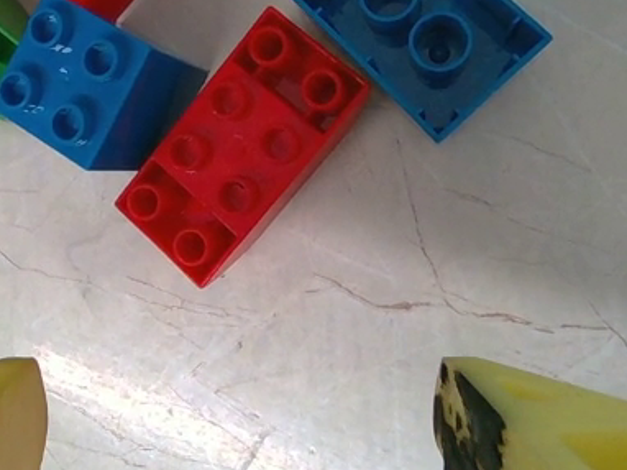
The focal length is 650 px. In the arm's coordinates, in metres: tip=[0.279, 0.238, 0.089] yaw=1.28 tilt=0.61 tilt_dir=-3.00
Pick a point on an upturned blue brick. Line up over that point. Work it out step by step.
Upturned blue brick: at (422, 15)
Spot straight below the gripper: (321, 308)
Error right in the image: about 0.027 m
Error up in the image: about 0.069 m
Image right, in the arm's axes = (cos(yaw), sin(yaw)) = (cos(1.28), sin(1.28)) = (0.287, 0.958)
Image up, in the arm's axes = (-sin(yaw), cos(yaw)) = (-0.958, 0.287)
Move = error right * image right + error up * image up = 0.027 * (0.287, 0.958) + 0.069 * (-0.958, 0.287) = (-0.058, 0.046) m
New position = tip + move = (0.279, 0.238) + (-0.058, 0.046) = (0.221, 0.284) m
Distance to move = sqrt((-0.058)^2 + 0.046^2) = 0.074 m
Already lined up (within 0.02 m)? 0.074 >= 0.02, so no
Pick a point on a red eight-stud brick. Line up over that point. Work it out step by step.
Red eight-stud brick: at (238, 147)
Spot straight below the gripper: (321, 308)
Error right in the image: about -0.015 m
Error up in the image: about 0.040 m
Image right, in the arm's axes = (cos(yaw), sin(yaw)) = (cos(1.28), sin(1.28)) = (0.287, 0.958)
Image up, in the arm's axes = (-sin(yaw), cos(yaw)) = (-0.958, 0.287)
Move = error right * image right + error up * image up = -0.015 * (0.287, 0.958) + 0.040 * (-0.958, 0.287) = (-0.043, -0.003) m
New position = tip + move = (0.279, 0.238) + (-0.043, -0.003) = (0.236, 0.235) m
Distance to move = sqrt((-0.043)^2 + (-0.003)^2) = 0.043 m
Already lined up (within 0.02 m)? 0.043 >= 0.02, so no
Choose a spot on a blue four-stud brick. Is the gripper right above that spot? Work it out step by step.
Blue four-stud brick: at (99, 79)
Spot straight below the gripper: (321, 308)
Error right in the image: about -0.041 m
Error up in the image: about 0.054 m
Image right, in the arm's axes = (cos(yaw), sin(yaw)) = (cos(1.28), sin(1.28)) = (0.287, 0.958)
Image up, in the arm's axes = (-sin(yaw), cos(yaw)) = (-0.958, 0.287)
Move = error right * image right + error up * image up = -0.041 * (0.287, 0.958) + 0.054 * (-0.958, 0.287) = (-0.063, -0.024) m
New position = tip + move = (0.279, 0.238) + (-0.063, -0.024) = (0.216, 0.214) m
Distance to move = sqrt((-0.063)^2 + (-0.024)^2) = 0.067 m
Lined up (within 0.02 m)? 0.067 >= 0.02, so no
